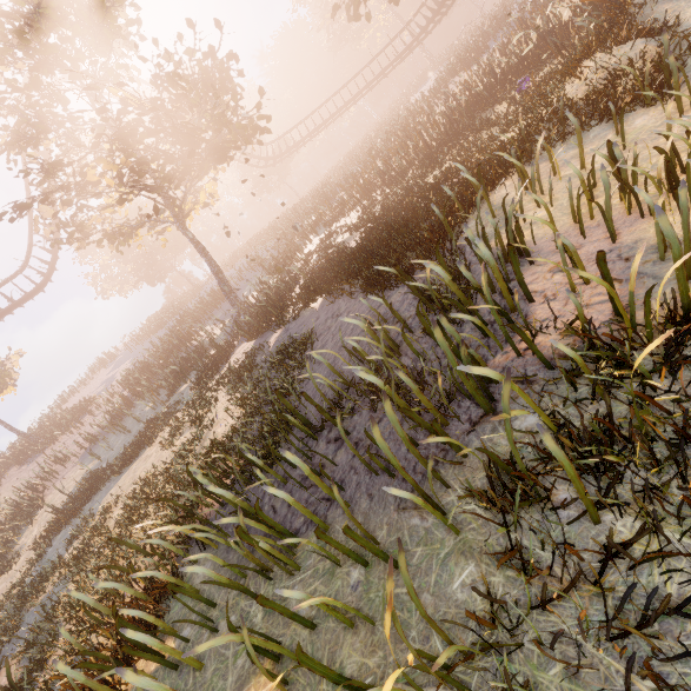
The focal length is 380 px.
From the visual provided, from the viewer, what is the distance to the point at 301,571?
411 centimetres

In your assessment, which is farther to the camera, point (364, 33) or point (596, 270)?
point (364, 33)

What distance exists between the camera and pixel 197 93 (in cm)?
1514

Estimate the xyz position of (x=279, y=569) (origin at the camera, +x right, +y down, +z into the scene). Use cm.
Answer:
(-77, 261, 441)

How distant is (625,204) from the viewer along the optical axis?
5397 millimetres

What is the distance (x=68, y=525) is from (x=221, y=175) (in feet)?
205

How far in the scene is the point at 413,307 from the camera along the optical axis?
6928 mm

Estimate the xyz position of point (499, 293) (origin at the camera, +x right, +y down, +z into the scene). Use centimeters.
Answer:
(216, -73, 531)

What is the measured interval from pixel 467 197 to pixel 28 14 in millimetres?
16703

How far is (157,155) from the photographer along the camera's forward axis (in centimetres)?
1434

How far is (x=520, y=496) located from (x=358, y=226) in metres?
15.3

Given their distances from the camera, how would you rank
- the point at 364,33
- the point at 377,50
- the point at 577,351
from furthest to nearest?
the point at 377,50
the point at 364,33
the point at 577,351

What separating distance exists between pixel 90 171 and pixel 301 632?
52.6 ft

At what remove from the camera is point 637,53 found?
830cm

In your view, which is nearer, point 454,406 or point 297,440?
point 454,406

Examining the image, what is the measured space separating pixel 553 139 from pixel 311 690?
1067cm

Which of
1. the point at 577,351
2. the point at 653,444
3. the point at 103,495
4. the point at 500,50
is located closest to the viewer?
the point at 653,444

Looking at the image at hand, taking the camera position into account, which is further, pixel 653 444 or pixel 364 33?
pixel 364 33

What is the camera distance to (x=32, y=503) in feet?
63.5

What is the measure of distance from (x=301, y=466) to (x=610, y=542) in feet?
9.36

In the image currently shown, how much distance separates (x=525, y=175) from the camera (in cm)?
694

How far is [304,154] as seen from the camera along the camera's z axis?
76.1 m

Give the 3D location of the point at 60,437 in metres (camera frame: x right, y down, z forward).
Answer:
(-21.58, 6.94, 28.44)
